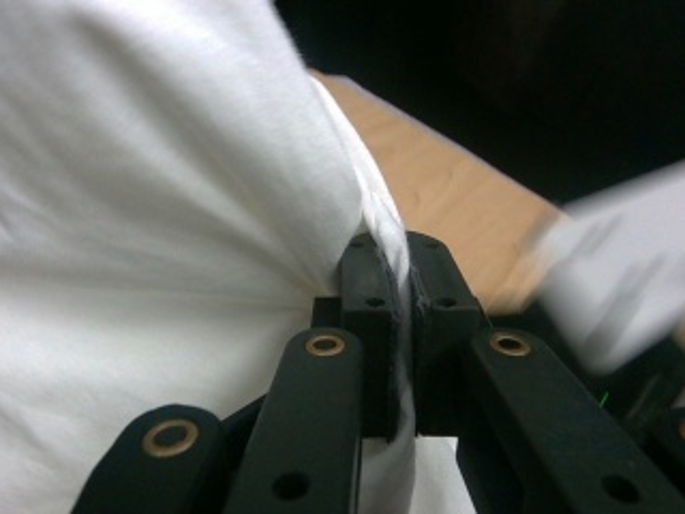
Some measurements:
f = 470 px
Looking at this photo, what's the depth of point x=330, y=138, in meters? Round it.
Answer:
The depth is 0.13 meters.
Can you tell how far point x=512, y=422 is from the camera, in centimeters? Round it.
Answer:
Point x=512, y=422 sits about 6 centimeters away.
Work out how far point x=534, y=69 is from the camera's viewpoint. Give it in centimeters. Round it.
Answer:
It's 117 centimeters away.
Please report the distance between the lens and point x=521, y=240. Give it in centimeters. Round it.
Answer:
It's about 41 centimeters away.
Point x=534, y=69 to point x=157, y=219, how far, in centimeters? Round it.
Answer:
~124 centimeters
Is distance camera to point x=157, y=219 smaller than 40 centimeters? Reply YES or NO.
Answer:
YES
